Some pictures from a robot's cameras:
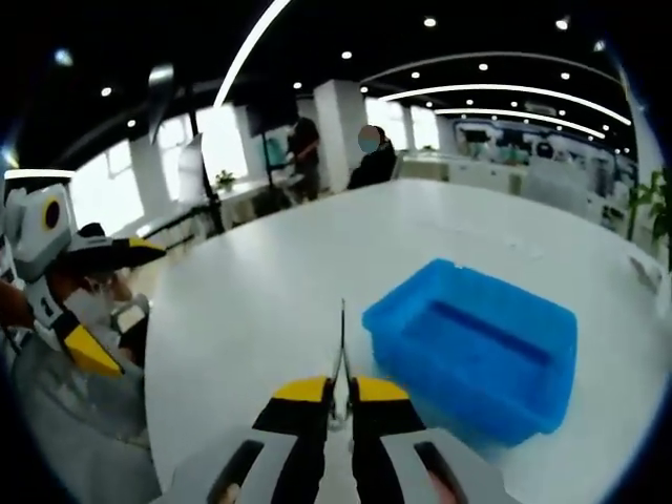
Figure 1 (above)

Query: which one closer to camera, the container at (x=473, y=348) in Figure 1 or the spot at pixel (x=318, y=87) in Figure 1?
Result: the container at (x=473, y=348) in Figure 1
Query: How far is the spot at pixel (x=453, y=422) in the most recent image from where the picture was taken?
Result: 0.12 meters
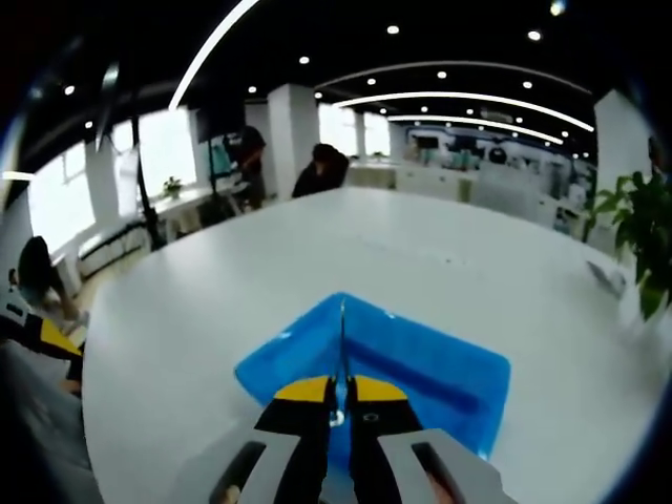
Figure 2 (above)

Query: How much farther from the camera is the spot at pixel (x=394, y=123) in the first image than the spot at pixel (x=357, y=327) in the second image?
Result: 4.47 meters
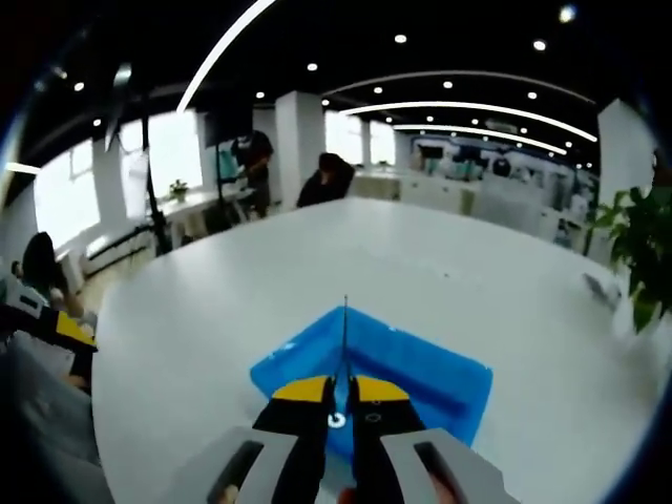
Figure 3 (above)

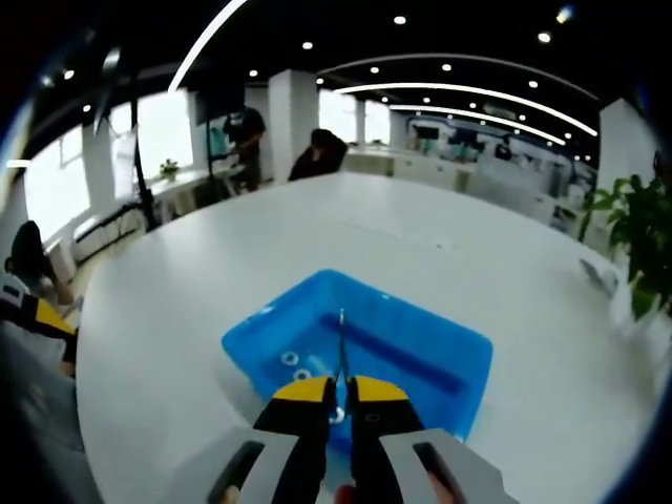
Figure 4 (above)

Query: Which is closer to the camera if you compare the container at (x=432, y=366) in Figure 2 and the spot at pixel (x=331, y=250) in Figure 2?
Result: the container at (x=432, y=366) in Figure 2
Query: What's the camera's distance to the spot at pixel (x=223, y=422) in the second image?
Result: 0.14 meters
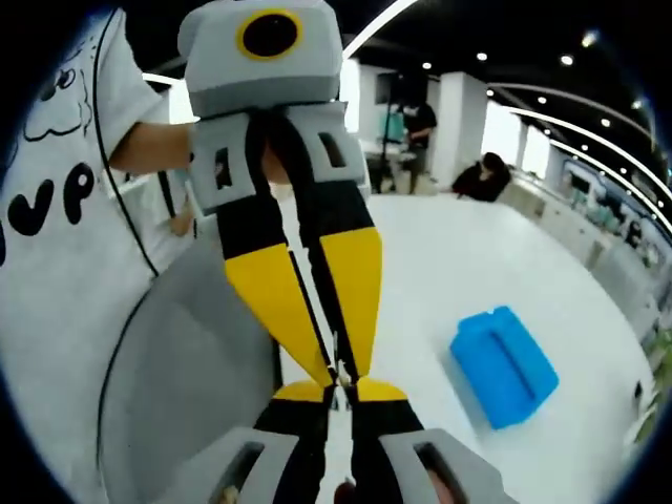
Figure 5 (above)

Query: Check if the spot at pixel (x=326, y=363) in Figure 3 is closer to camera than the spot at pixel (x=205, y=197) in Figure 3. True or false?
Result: true
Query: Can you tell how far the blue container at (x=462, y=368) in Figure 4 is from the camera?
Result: 0.15 meters
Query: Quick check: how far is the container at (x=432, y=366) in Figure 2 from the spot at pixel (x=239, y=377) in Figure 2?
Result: 0.15 meters
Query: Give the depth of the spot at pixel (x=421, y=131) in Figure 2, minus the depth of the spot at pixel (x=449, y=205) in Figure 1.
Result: 4.44 meters
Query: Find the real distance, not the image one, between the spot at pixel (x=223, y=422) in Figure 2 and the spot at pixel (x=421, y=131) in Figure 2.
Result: 6.68 meters
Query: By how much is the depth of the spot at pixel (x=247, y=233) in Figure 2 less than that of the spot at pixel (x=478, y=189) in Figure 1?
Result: 0.20 meters
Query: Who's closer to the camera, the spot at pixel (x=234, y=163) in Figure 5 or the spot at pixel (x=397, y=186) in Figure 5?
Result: the spot at pixel (x=234, y=163) in Figure 5
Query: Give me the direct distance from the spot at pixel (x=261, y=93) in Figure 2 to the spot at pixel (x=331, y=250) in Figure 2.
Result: 4.73 meters
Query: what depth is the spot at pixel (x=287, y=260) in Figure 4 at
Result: 0.33 meters
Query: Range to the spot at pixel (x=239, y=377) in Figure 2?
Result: 0.13 meters
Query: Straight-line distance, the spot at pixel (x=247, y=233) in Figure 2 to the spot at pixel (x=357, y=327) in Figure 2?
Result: 0.46 meters
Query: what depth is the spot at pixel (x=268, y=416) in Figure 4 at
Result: 0.06 meters
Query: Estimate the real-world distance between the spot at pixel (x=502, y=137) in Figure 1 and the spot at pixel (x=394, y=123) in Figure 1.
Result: 2.77 meters
